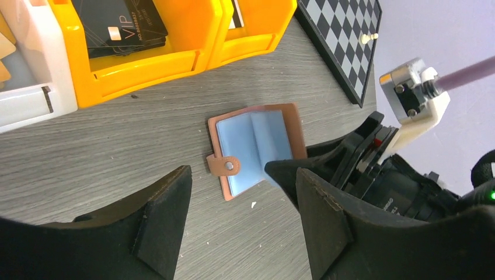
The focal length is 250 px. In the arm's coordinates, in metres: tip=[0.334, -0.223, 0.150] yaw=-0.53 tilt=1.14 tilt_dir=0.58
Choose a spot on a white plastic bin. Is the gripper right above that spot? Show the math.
White plastic bin: pixel (37, 93)
Spot straight below the gripper: (147, 167)
Offset right in the image ~ -0.089 m
Offset up in the image ~ 0.047 m
Image right, in the arm's axes = (cos(yaw), sin(yaw)) = (cos(-0.53), sin(-0.53)) = (0.863, -0.506)
Image up, in the arm's axes = (-sin(yaw), cos(yaw)) = (0.506, 0.863)
Move = offset right * image right + offset up * image up = -0.089 * (0.863, -0.506) + 0.047 * (0.506, 0.863) = (-0.053, 0.086) m
New position = tip + move = (0.334, -0.223) + (-0.053, 0.086) = (0.281, -0.137) m
Length of the move = sqrt((-0.053)**2 + 0.086**2) = 0.101 m
Lined up (within 0.02 m)? 0.101 >= 0.02, so no
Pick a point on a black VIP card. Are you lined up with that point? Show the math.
Black VIP card: pixel (122, 23)
Spot straight below the gripper: (147, 167)
Offset right in the image ~ -0.032 m
Offset up in the image ~ 0.126 m
Image right, in the arm's axes = (cos(yaw), sin(yaw)) = (cos(-0.53), sin(-0.53)) = (0.863, -0.506)
Image up, in the arm's axes = (-sin(yaw), cos(yaw)) = (0.506, 0.863)
Move = offset right * image right + offset up * image up = -0.032 * (0.863, -0.506) + 0.126 * (0.506, 0.863) = (0.036, 0.125) m
New position = tip + move = (0.334, -0.223) + (0.036, 0.125) = (0.370, -0.098) m
Length of the move = sqrt(0.036**2 + 0.125**2) = 0.130 m
Lined up (within 0.02 m)? 0.130 >= 0.02, so no
